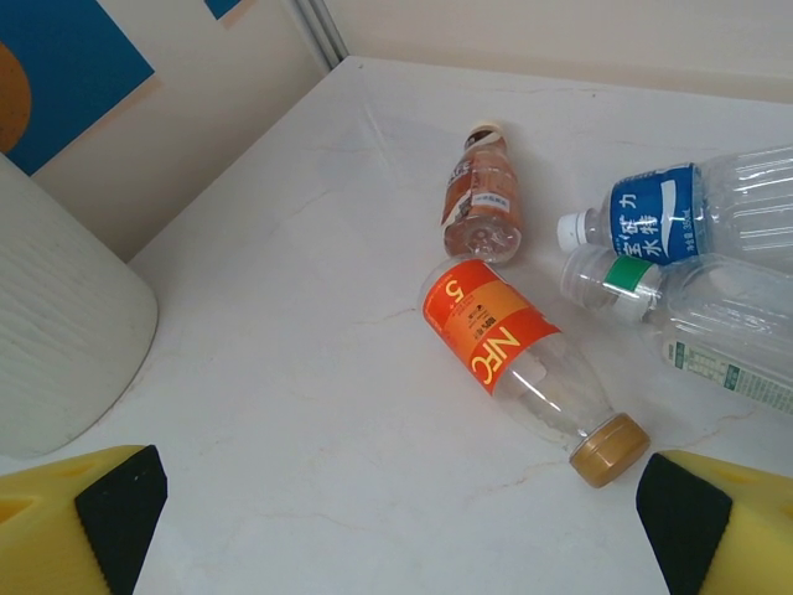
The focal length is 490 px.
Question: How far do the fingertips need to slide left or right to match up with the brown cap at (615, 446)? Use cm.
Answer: right by 11.0

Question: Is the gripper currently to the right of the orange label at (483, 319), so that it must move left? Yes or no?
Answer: No.

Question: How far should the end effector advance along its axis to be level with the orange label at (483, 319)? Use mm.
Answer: 185

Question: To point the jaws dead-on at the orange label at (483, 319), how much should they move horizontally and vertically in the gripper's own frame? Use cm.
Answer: right by 5.0, then down by 7.0

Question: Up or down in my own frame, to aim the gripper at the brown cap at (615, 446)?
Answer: down

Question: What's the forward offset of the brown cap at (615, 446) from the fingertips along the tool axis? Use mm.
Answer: 117

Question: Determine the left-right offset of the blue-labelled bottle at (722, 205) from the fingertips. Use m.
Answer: right by 0.186

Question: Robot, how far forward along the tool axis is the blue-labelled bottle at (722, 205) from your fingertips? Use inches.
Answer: 8.0

